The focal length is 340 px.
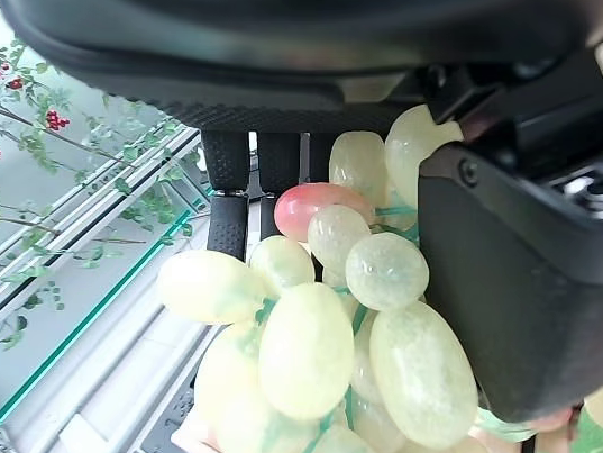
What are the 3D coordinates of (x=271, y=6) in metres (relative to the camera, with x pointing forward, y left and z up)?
(0.045, 0.004, 0.028)

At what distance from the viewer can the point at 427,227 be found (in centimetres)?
7.4

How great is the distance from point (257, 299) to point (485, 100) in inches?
2.64

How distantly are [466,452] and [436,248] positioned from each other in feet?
0.211

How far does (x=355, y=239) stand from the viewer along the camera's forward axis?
0.089 metres

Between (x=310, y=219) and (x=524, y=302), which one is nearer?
(x=524, y=302)

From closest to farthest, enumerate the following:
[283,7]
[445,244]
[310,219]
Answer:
1. [283,7]
2. [445,244]
3. [310,219]

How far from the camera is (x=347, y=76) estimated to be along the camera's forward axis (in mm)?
55

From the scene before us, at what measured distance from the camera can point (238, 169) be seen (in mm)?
128

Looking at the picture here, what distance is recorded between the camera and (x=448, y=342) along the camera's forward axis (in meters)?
0.073

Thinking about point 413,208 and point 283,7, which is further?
point 413,208

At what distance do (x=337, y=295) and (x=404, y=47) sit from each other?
2.23 inches

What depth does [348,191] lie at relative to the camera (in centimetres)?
10.3

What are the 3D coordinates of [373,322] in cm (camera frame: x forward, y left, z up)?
(8.3, -1.8, -2.3)

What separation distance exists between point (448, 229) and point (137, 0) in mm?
63

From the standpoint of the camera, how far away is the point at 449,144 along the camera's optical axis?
2.42 inches

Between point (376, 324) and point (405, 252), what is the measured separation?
0.018 metres

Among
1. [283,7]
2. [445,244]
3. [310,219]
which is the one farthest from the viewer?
[310,219]

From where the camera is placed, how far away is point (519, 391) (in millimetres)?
66

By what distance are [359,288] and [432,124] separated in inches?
1.52

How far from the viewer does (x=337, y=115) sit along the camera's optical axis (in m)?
0.084

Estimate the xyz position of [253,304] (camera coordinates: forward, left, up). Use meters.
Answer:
(0.090, 0.013, -0.021)
